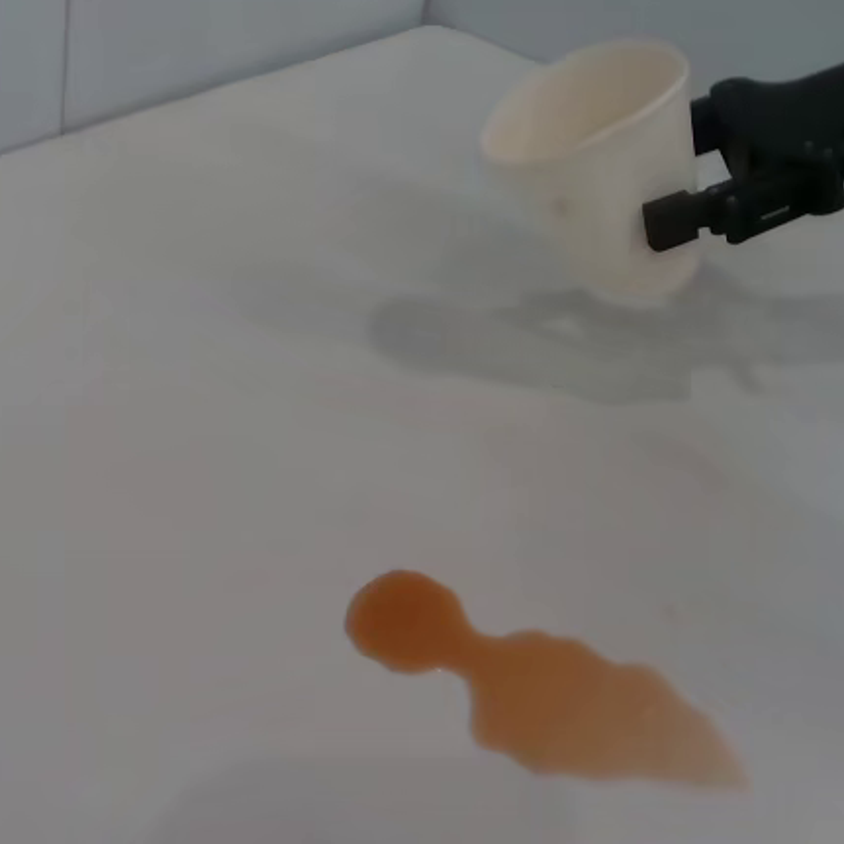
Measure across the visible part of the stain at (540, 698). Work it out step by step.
Actual size: about 12.8 cm
Edges: (346, 620), (747, 783)
Apparent size = sqrt((747 - 346)^2 + (783 - 620)^2) = 433 px
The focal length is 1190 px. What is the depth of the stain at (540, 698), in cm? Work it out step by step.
Distance = focal length * actual size / apparent size = 1190 * 12.8 / 433 = 35.2 cm
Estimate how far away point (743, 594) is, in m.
0.42
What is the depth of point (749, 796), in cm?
34.6
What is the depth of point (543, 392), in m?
0.50
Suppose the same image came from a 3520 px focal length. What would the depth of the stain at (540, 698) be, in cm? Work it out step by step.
Distance = focal length * actual size / apparent size = 3520 * 12.8 / 433 = 104.1 cm
